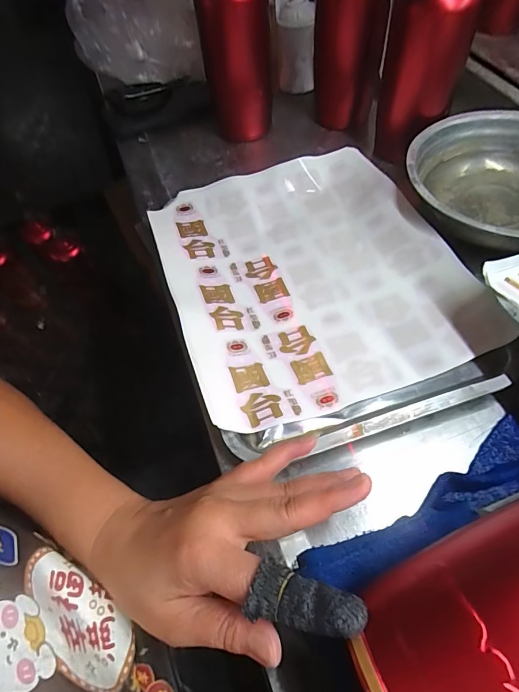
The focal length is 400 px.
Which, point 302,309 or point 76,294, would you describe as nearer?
point 302,309

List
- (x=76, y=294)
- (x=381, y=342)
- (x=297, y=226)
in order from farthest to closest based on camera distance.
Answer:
(x=76, y=294)
(x=297, y=226)
(x=381, y=342)

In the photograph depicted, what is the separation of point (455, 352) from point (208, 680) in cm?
31.1

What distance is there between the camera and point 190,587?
0.202 meters

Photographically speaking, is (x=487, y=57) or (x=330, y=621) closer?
(x=330, y=621)

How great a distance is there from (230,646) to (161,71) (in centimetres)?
82.6

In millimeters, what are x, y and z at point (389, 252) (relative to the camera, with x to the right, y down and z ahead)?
(135, -95, 415)

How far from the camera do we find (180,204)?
471mm

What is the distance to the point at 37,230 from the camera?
916 millimetres

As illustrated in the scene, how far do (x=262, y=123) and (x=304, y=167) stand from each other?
0.523 ft

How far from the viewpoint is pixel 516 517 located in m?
0.183

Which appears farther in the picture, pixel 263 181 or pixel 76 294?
pixel 76 294

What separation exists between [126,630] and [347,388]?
0.229 m

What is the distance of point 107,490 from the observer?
0.873ft

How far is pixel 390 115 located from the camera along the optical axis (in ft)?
1.623

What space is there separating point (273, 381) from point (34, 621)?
0.730 feet

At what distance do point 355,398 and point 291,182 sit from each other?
0.280 meters

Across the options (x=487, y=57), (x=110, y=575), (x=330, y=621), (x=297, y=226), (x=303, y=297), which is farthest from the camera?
(x=487, y=57)

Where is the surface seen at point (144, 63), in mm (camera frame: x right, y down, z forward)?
(-175, -429, 638)

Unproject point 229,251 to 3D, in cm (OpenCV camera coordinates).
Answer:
(-3.2, -10.1, 43.9)

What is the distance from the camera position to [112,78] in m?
0.698

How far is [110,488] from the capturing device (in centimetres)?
26.7

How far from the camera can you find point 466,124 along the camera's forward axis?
1.506 ft
